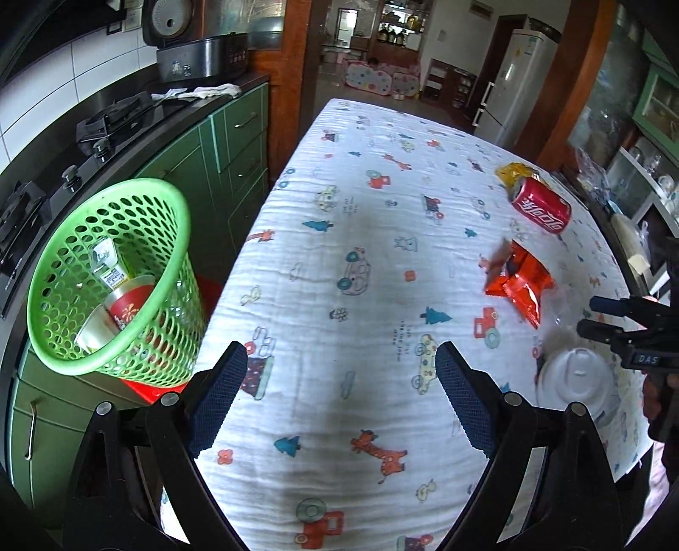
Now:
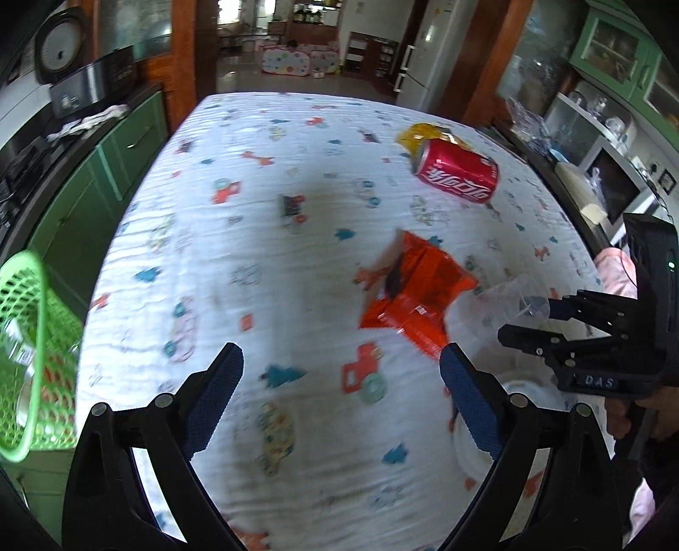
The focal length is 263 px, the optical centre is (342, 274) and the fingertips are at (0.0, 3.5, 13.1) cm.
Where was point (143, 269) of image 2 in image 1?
[312, 220]
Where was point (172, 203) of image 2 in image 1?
[331, 177]
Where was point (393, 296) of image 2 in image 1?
[511, 275]
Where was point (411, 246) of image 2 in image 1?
[517, 249]
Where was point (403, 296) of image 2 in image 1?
[518, 276]
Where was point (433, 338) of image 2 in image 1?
[533, 309]
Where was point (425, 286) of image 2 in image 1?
[530, 273]
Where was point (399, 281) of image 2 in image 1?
[514, 267]
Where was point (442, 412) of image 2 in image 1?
[531, 367]
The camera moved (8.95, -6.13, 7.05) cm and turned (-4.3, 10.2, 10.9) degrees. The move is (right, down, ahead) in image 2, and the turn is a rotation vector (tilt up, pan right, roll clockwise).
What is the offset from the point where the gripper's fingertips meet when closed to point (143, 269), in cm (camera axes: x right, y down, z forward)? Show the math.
Same point in image 1: (312, 220)
Lens distortion: too large to triangulate
Depth ≈ 18.8 cm
Right of the camera ≈ -18.0 cm
Down from the camera ≈ -0.4 cm
From the fingertips = (right, down, depth) - fingertips = (-18.0, -0.4, 18.8) - (0.0, 3.5, 13.1) = (-18.0, -3.9, 5.7) cm
If I closed now, would that point be between the fingertips? no
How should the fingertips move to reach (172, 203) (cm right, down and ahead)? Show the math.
Same point in image 1: (331, 177)
Lens distortion: too large to triangulate
Depth ≈ 23.3 cm
Right of the camera ≈ -18.4 cm
Down from the camera ≈ -7.6 cm
From the fingertips = (right, down, depth) - fingertips = (-18.4, -7.6, 23.3) - (0.0, 3.5, 13.1) = (-18.4, -11.1, 10.2) cm
If I closed now, would that point be between the fingertips? no
